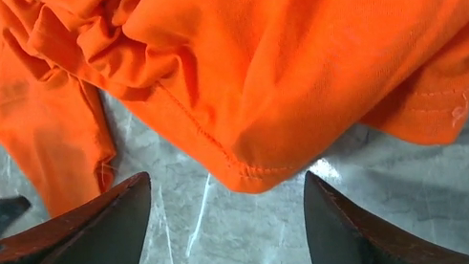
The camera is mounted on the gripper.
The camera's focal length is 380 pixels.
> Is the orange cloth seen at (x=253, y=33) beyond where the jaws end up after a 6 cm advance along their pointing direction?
No.
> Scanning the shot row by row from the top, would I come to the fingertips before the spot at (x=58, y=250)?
Yes.
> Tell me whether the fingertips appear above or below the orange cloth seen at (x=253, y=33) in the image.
Below.
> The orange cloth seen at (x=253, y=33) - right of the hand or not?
Yes.
